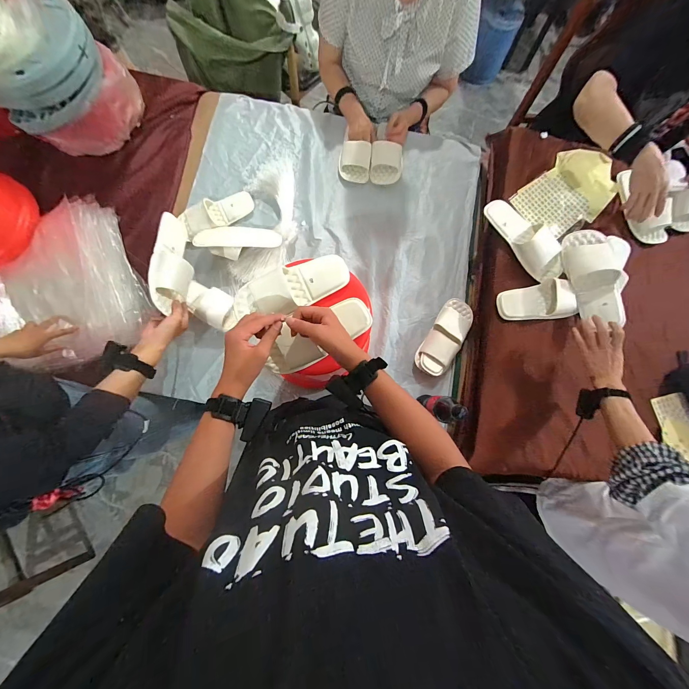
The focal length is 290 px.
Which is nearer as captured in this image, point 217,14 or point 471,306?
point 471,306

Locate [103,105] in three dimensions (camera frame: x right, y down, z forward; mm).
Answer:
(-649, -643, 779)

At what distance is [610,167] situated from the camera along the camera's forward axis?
839 mm

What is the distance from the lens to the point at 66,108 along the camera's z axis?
29.38 inches

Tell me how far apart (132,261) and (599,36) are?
161.6 cm

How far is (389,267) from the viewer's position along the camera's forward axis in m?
0.887

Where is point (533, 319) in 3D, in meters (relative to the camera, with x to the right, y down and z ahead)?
(0.509, -0.068, 0.781)

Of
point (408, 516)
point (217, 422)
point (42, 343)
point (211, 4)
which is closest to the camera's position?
point (408, 516)

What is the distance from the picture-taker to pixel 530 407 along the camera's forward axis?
0.764 meters

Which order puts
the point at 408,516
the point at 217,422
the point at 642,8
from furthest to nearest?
1. the point at 642,8
2. the point at 217,422
3. the point at 408,516

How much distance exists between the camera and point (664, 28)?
776 mm

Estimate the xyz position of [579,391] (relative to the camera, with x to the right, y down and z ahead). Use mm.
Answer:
(572, 114, 705)

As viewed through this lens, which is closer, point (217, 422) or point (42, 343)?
point (217, 422)

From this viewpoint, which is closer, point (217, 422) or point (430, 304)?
point (217, 422)

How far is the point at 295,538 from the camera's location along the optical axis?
249mm

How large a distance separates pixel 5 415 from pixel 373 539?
663 mm

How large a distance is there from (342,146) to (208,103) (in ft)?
1.482

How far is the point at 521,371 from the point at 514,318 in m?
0.142

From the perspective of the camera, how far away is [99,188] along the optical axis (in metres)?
0.921

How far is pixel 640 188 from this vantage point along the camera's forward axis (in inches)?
30.11

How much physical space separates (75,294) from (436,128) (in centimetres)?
194.0

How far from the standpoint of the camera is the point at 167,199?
0.893m

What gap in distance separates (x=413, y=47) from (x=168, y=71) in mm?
1749
